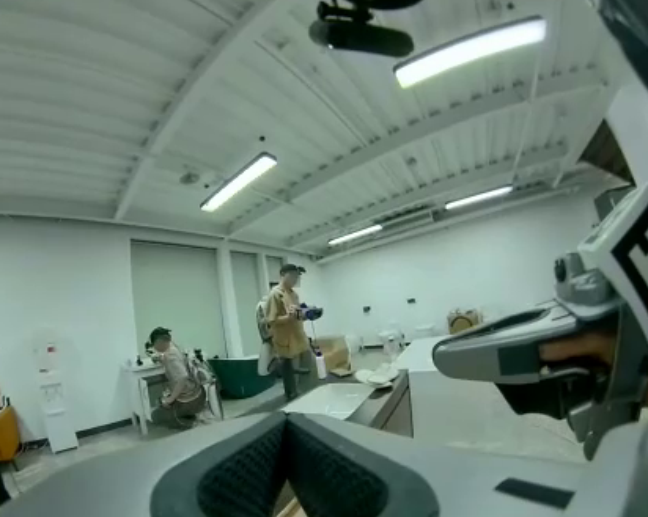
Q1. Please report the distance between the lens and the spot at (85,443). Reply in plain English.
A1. Relative to the camera, the spot at (85,443) sits at a depth of 1.20m.

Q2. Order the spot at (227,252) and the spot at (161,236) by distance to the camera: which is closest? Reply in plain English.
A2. Depth-wise, of the spot at (227,252) and the spot at (161,236), the nearer is the spot at (161,236).

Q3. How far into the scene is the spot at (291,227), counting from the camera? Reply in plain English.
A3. The spot at (291,227) has a depth from the camera of 4.57m.

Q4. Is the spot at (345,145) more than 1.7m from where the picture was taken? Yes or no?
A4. yes

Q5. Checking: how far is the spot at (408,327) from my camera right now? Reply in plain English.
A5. The range from the camera to the spot at (408,327) is 4.92m.

